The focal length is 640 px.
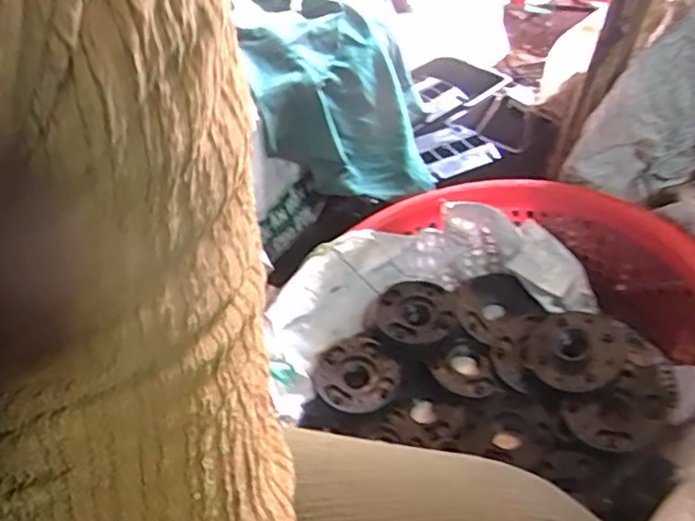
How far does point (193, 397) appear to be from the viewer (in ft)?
0.572

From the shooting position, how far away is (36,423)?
16.1 cm

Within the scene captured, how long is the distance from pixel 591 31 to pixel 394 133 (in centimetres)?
29.9

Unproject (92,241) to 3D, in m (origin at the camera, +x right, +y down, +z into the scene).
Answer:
(-0.056, -0.004, 0.141)

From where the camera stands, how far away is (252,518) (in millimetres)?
204

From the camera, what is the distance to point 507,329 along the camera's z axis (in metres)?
0.769

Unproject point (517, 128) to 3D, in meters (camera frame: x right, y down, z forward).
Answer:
(0.244, -0.190, 0.918)

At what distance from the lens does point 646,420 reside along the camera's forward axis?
25.48 inches

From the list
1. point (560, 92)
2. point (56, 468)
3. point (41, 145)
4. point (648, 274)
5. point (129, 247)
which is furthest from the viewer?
point (560, 92)

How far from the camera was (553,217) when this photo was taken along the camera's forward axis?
730 mm

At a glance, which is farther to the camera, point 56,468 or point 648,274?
point 648,274

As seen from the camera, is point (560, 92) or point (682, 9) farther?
point (560, 92)

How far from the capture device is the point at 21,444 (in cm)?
16.5

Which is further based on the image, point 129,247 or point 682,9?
point 682,9

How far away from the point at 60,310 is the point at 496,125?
886mm

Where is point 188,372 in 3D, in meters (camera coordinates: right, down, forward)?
(-0.043, 0.030, 0.172)

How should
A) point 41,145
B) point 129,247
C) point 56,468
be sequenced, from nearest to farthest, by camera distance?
point 41,145 → point 129,247 → point 56,468

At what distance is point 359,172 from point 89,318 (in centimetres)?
67.5

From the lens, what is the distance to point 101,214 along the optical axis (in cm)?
13.9

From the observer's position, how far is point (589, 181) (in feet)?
2.302

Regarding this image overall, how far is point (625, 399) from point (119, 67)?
671mm

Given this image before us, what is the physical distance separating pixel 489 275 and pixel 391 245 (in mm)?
142
